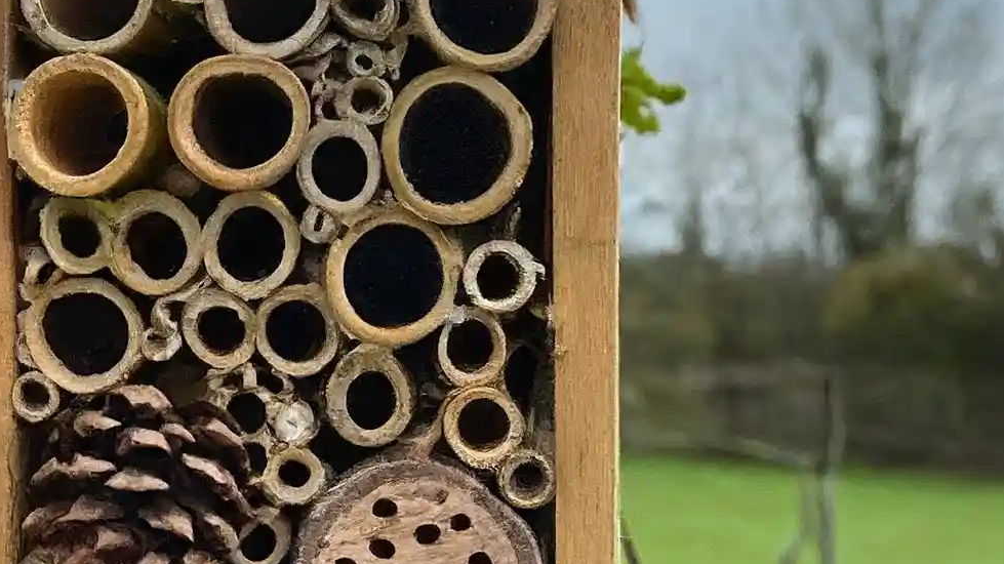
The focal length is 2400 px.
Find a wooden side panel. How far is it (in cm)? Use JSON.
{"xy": [585, 405], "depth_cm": 52.3}
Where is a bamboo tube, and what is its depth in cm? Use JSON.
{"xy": [456, 146], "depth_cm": 54.1}
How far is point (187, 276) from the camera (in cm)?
53.2
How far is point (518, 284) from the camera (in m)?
0.531
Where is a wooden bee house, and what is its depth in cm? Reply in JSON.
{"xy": [286, 323], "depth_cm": 54.3}
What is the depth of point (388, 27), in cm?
52.8
